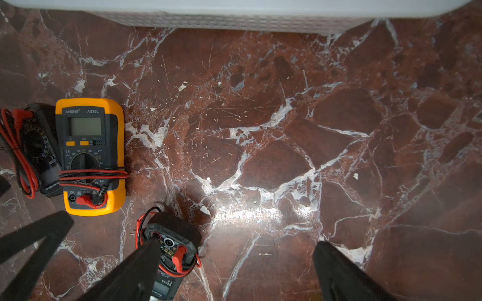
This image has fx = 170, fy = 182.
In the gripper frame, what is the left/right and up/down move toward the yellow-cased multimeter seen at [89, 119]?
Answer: Lining up the fingers on the yellow-cased multimeter seen at [89, 119] means moving them 7.3 in left and 1.0 in up.
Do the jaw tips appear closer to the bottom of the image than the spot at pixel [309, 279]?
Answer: No.
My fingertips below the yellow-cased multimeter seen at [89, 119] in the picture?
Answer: Yes.
